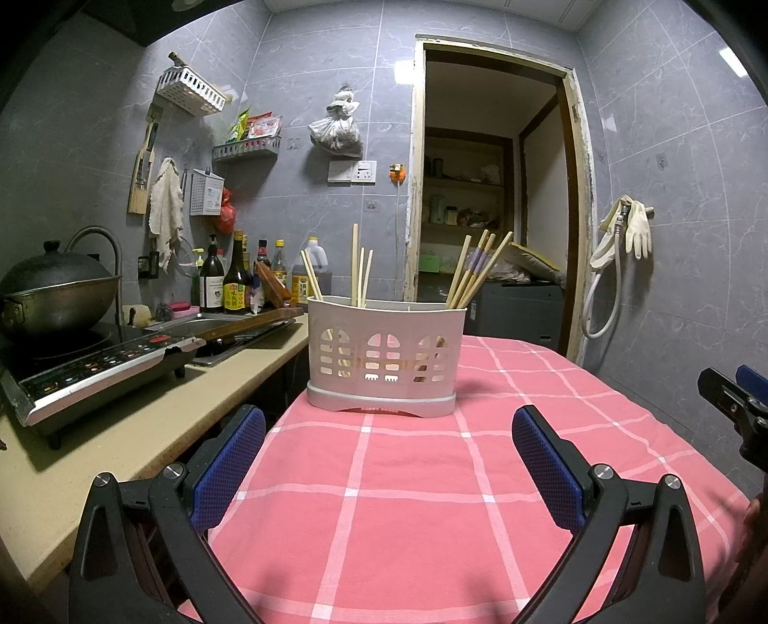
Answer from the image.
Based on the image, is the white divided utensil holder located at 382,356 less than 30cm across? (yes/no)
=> Yes
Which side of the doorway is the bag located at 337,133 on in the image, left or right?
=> left
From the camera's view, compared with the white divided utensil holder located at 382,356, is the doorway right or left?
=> right
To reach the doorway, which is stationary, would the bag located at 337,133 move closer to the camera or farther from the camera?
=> farther
